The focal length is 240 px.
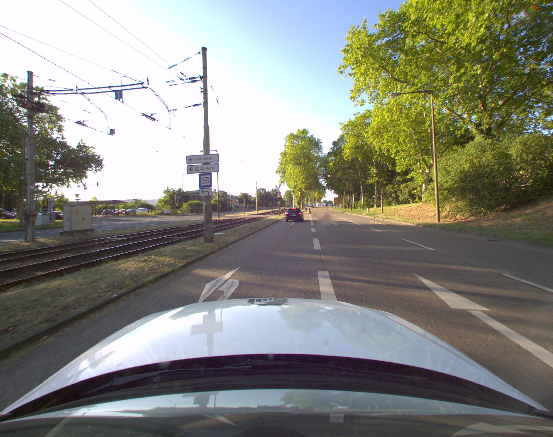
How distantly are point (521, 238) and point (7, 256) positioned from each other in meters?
19.5

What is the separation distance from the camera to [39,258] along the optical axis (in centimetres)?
823

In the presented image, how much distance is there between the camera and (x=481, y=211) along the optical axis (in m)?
17.8

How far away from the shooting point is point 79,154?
36.7m

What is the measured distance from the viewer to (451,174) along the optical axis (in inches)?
754

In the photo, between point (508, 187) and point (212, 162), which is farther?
point (508, 187)

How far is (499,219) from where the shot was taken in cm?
1542

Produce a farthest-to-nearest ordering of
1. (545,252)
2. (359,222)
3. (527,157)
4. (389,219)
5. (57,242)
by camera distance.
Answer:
(389,219)
(359,222)
(527,157)
(57,242)
(545,252)

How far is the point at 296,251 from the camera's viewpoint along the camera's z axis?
8486 mm

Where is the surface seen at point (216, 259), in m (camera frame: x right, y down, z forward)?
(-1.81, 1.18, 7.19)

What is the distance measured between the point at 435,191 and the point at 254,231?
50.1 feet

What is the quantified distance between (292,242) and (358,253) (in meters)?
3.20

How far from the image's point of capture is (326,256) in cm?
759

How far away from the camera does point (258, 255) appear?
7.85 meters

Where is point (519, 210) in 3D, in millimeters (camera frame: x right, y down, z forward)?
(14427, -488, 15395)

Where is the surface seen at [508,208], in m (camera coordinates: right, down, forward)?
(14.65, -0.65, 16.31)

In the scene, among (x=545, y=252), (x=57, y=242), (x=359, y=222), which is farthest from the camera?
(x=359, y=222)

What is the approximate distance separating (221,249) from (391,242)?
22.9ft

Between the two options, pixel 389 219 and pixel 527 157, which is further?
pixel 389 219

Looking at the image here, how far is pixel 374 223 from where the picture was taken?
20671 mm

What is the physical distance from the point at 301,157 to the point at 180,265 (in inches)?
2052

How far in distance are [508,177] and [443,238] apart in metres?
9.01

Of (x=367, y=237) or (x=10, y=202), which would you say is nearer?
(x=367, y=237)
